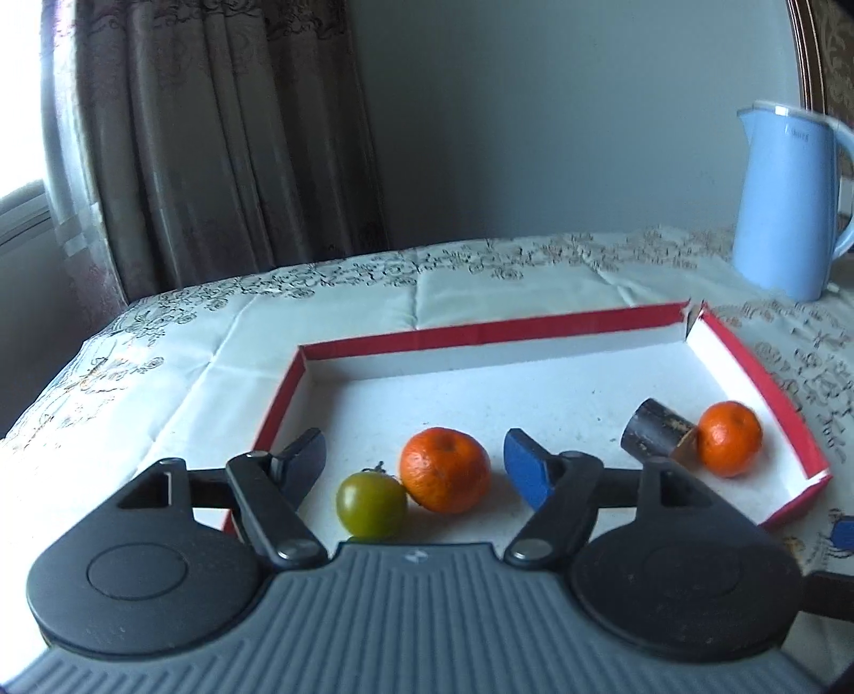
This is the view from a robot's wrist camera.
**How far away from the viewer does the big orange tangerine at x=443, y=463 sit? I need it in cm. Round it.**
18 cm

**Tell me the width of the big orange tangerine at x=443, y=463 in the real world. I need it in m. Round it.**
0.04 m

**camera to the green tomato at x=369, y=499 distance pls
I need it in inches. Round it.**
7 in

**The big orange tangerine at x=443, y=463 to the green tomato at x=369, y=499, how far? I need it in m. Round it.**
0.04 m

